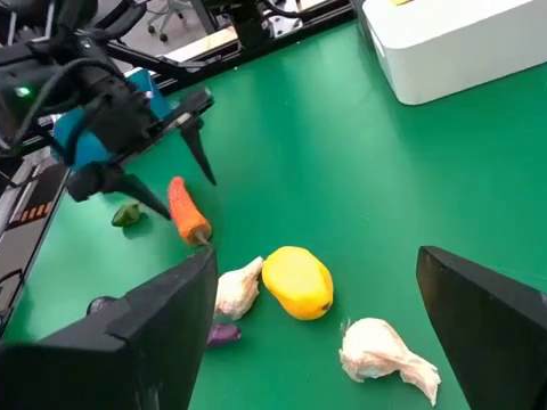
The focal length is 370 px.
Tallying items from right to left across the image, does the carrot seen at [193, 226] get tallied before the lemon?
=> no
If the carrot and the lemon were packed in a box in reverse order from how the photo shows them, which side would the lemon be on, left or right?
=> left
